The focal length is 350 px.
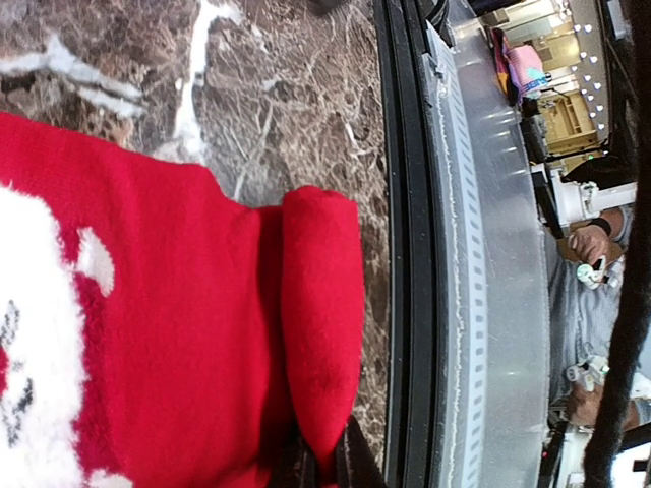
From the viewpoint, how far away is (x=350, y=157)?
0.137 metres

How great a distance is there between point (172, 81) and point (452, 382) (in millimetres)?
188

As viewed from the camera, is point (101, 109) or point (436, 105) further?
point (436, 105)

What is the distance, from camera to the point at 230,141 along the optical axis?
3.74 inches

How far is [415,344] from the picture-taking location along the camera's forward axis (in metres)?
0.152

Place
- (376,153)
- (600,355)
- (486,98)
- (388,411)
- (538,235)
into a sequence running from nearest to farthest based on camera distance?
(388,411), (376,153), (486,98), (538,235), (600,355)

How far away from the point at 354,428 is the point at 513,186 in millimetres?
393

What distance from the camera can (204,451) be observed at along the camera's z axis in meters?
0.067

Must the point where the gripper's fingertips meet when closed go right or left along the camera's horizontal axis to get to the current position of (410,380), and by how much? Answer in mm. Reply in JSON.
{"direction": "right", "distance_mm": 40}

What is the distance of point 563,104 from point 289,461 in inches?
126.11

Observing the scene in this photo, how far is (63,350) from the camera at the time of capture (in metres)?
0.050

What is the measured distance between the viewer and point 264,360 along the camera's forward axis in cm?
8.4

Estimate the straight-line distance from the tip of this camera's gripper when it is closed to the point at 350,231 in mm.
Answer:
56

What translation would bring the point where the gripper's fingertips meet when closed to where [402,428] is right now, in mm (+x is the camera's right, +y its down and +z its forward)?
(36, 29, 47)

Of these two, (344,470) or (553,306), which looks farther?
(553,306)

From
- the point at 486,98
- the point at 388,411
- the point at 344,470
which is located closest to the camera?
the point at 344,470

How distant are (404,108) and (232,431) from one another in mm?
179

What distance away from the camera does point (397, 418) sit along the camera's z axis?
135 millimetres

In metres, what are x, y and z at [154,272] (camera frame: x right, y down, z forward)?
(-0.033, 0.006, 0.065)

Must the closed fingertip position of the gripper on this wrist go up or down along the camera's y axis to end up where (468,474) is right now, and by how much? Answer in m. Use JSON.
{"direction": "down", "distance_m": 0.098}

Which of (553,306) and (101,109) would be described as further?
(553,306)

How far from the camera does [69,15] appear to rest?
2.37 inches

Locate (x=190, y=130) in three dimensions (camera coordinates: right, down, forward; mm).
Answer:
(-34, -31, 86)

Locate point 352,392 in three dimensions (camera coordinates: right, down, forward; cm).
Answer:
(0.9, 3.7, 8.2)

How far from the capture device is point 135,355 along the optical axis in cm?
6.0

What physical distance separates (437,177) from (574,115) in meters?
3.066

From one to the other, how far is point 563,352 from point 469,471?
2.327ft
